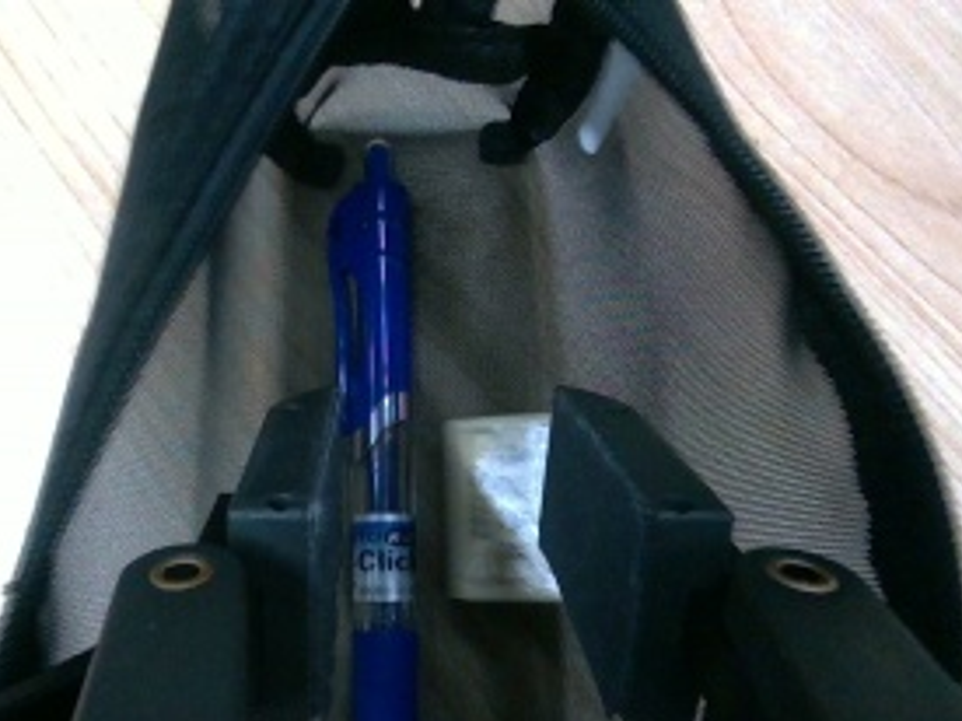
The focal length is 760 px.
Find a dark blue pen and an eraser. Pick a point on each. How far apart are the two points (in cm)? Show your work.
Dark blue pen: at (372, 211), depth ≈ 14.7 cm
Eraser: at (491, 446), depth ≈ 13.6 cm
Difference across the image ≈ 5.0 cm
Depth difference = 14.7 - 13.6 = 1.1 cm
Distance = sqrt(difference across the image^2 + depth difference^2) = sqrt(5.0^2 + 1.1^2) = 5.1 cm
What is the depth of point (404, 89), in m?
0.15
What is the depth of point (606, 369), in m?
0.15
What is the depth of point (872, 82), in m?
0.16
